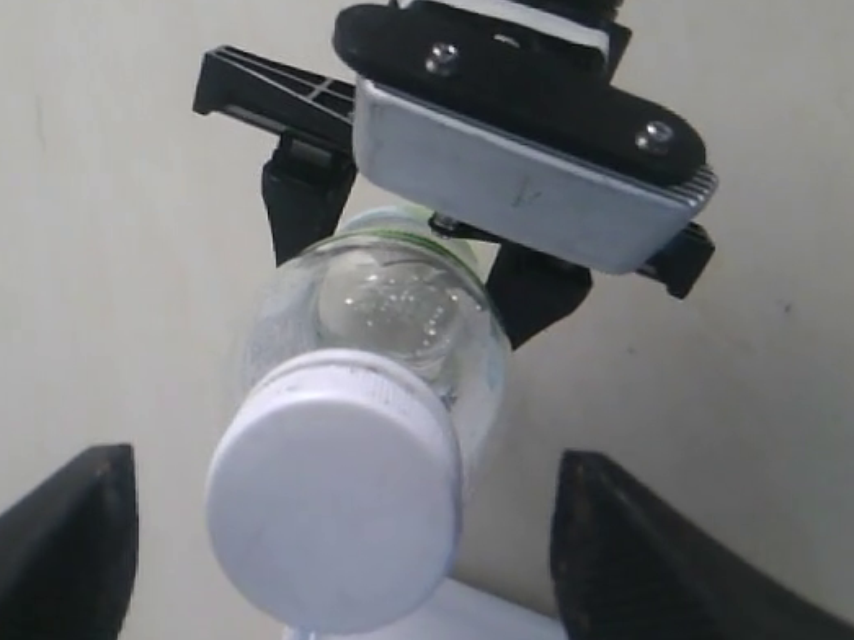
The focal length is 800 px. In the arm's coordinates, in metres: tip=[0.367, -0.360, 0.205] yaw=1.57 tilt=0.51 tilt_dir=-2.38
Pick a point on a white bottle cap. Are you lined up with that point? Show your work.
White bottle cap: pixel (335, 484)
Spot straight below the gripper: (355, 507)
Error right in the image ≈ -0.002 m
Error up in the image ≈ 0.004 m
Image right, in the arm's axes = (cos(yaw), sin(yaw)) = (cos(1.57), sin(1.57)) = (0.001, 1.000)
Image up, in the arm's axes = (-sin(yaw), cos(yaw)) = (-1.000, 0.001)
Move = error right × image right + error up × image up = -0.002 × (0.001, 1.000) + 0.004 × (-1.000, 0.001) = (-0.004, -0.002) m
Target = tip + move = (0.367, -0.360) + (-0.004, -0.002) = (0.363, -0.362) m
Distance to move = √((-0.004)² + (-0.002)²) = 0.004 m
Lined up (within 0.02 m)? 0.004 < 0.02, so yes
